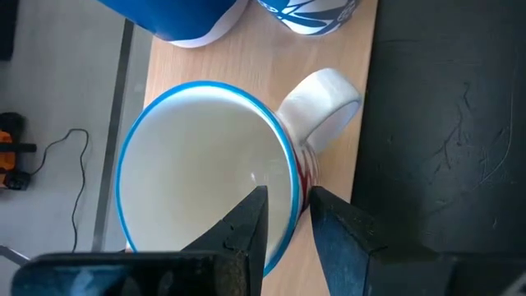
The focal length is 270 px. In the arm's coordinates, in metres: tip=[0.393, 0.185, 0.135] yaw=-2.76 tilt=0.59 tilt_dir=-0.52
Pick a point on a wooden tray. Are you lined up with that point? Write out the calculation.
Wooden tray: pixel (344, 156)
Spot straight below the gripper: (335, 187)
Offset right in the image ≈ 0.013 m
Offset up in the image ≈ 0.023 m
Image right, in the arm's axes = (cos(yaw), sin(yaw)) = (cos(-2.76), sin(-2.76)) = (-0.928, -0.372)
Image up, in the arm's axes = (-sin(yaw), cos(yaw)) = (0.372, -0.928)
Move = offset right × image right + offset up × image up = 0.013 × (-0.928, -0.372) + 0.023 × (0.372, -0.928) = (-0.004, -0.026) m
Target = tip + move = (0.393, 0.185) + (-0.004, -0.026) = (0.389, 0.159) m
Distance to move = √((-0.004)² + (-0.026)²) = 0.026 m
Lined up (within 0.02 m)? 0.026 ≥ 0.02, so no
